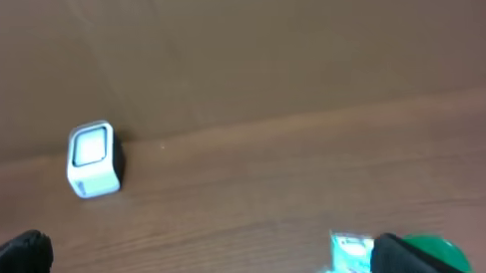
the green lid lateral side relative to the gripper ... right
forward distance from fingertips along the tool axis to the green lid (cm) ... 17.0
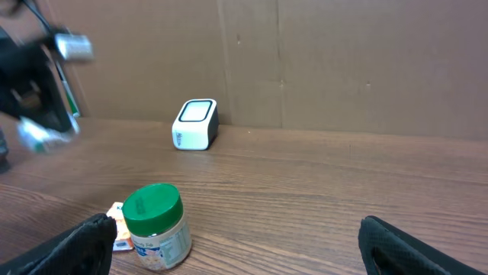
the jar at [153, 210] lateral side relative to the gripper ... left
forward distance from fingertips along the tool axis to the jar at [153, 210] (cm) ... 14.0
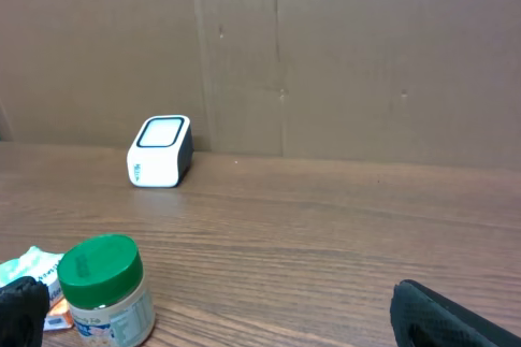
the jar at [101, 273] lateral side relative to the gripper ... left
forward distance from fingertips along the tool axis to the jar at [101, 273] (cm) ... 13.8
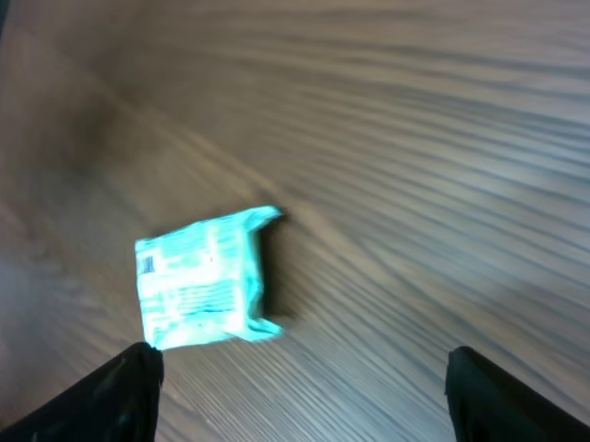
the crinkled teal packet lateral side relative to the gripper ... left
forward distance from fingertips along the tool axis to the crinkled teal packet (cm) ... 13.2
